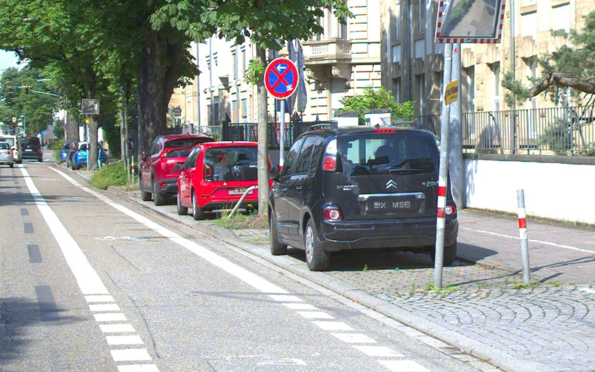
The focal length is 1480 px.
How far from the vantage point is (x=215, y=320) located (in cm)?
1272

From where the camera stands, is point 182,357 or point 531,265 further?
point 531,265

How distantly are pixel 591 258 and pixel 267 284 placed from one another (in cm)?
433

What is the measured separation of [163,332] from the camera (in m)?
12.0

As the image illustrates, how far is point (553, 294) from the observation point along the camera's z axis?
47.7 ft

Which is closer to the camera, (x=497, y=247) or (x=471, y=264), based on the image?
(x=471, y=264)

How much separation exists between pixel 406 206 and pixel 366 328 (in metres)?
4.20

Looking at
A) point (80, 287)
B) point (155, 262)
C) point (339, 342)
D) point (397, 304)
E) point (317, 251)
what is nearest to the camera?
point (339, 342)

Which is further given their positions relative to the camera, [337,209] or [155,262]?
[155,262]

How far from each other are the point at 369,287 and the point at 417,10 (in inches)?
1546

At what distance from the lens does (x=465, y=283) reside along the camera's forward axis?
15821 millimetres

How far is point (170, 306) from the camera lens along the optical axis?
13.9m

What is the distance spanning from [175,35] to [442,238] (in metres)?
22.0

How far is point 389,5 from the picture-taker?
6645 cm

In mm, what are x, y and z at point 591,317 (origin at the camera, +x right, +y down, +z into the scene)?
(2570, 1143, 12947)

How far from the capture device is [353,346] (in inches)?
452

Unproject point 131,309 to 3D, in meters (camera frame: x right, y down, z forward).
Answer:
(-1.51, 1.12, 13.45)

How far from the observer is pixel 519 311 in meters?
13.5

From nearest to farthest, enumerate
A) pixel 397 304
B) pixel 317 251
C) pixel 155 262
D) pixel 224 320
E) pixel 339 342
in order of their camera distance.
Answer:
pixel 339 342 → pixel 224 320 → pixel 397 304 → pixel 317 251 → pixel 155 262

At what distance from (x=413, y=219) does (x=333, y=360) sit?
623 cm

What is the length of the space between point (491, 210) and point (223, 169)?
5.24m

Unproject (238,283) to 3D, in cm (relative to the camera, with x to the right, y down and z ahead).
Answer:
(-64, 107, 1625)

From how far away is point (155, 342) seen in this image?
11285 mm
